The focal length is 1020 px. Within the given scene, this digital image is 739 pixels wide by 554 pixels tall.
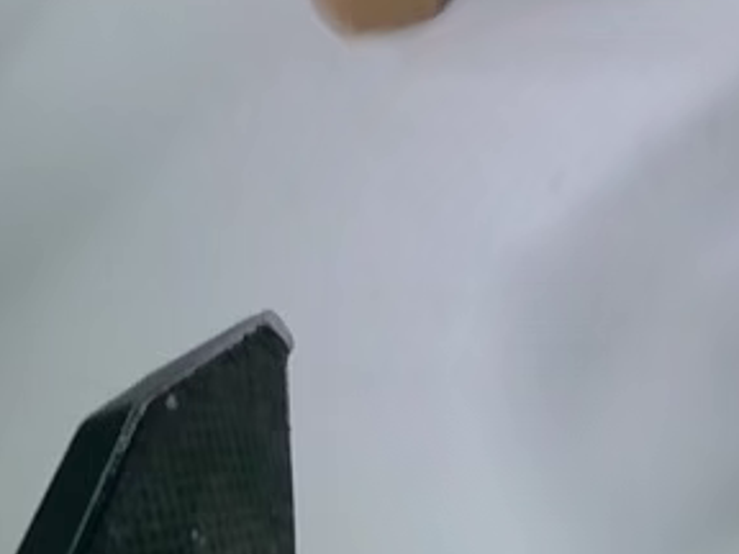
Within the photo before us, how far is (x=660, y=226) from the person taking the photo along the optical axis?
0.16 m

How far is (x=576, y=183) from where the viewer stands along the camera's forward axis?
0.557 ft

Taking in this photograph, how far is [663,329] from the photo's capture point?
0.15 m

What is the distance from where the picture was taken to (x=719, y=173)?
0.16 metres

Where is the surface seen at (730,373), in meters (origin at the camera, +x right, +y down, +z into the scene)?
(0.053, 0.014, 0.144)

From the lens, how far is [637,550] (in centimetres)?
14.1

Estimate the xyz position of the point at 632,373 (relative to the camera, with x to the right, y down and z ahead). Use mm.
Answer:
(40, 15, 151)

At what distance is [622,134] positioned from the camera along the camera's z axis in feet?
0.55

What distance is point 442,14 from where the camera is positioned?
0.20 meters

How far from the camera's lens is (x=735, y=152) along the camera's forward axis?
158 millimetres

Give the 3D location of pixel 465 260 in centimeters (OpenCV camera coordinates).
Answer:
(1.7, -0.3, 17.5)

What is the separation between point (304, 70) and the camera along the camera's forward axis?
22.0 cm
